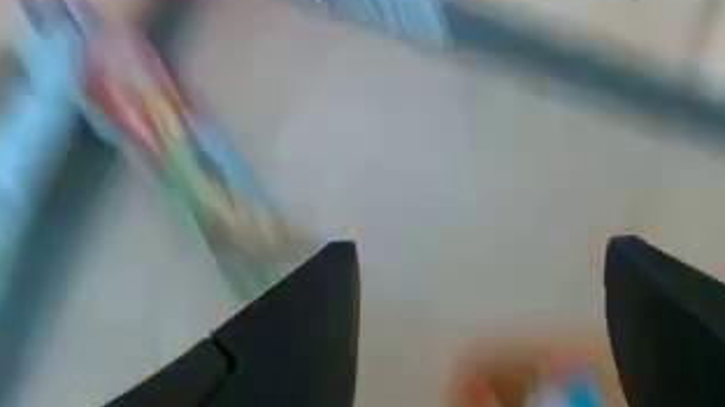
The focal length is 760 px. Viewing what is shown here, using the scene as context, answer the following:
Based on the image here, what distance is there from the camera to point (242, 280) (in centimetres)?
27.3

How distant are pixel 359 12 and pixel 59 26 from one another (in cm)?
11.7

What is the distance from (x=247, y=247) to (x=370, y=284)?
5.1 cm

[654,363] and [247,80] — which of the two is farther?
[247,80]

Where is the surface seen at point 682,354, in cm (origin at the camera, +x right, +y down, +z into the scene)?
(3.5, 1.6, 8.2)

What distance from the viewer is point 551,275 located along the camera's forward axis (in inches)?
11.49

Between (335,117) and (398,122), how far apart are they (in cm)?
2.5

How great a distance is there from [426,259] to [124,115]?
0.127 metres

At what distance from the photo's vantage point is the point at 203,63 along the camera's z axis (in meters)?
0.311

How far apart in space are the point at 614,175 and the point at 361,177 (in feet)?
0.334

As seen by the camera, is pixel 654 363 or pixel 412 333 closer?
pixel 654 363

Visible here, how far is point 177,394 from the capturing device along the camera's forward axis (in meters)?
0.066

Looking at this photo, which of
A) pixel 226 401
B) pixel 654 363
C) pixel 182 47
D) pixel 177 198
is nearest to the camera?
pixel 226 401

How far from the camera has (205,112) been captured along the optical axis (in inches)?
12.06

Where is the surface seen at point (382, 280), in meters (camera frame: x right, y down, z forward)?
(0.008, 0.029, 0.293)

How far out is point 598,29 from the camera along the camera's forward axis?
0.309 metres

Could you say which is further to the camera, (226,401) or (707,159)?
(707,159)

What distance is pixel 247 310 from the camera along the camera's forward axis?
0.085 meters

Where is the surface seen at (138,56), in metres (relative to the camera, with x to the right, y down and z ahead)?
(-0.087, -0.057, 0.294)

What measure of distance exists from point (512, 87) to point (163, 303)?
0.530ft

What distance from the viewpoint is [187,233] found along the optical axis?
29.8 cm

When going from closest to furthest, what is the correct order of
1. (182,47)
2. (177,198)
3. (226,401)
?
(226,401), (177,198), (182,47)

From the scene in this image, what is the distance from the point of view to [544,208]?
0.296 metres
